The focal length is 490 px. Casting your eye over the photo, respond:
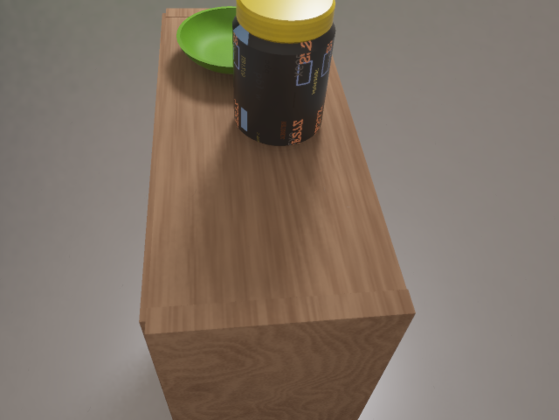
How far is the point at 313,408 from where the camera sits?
0.389m

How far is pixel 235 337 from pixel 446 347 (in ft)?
2.315

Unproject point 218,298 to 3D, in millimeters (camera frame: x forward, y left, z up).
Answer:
(281, 35, -51)

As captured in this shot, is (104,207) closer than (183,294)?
No

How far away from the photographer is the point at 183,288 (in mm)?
285

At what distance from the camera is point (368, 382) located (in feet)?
1.179

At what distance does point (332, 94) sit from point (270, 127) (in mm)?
91

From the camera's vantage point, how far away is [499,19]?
1660mm

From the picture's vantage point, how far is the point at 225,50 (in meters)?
0.437

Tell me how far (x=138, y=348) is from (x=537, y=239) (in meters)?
0.838

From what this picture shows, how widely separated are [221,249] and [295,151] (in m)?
0.102

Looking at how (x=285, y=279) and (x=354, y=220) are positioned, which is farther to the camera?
(x=354, y=220)

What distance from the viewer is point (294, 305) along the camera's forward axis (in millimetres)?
281

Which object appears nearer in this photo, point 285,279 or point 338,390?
point 285,279

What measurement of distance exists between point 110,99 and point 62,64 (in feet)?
0.713

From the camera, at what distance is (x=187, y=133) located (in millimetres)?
370

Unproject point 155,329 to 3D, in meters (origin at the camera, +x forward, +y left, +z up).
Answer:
(0.267, 0.067, -0.064)

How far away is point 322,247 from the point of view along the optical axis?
0.309 meters

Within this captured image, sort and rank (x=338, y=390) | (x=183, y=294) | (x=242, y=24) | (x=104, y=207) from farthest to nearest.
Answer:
(x=104, y=207)
(x=338, y=390)
(x=242, y=24)
(x=183, y=294)

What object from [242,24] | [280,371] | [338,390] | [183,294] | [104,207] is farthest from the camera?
[104,207]

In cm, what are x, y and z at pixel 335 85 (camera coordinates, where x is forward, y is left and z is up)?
(41.9, -4.8, 10.6)

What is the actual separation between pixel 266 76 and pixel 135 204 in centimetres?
80.3

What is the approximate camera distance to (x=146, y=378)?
0.817 meters
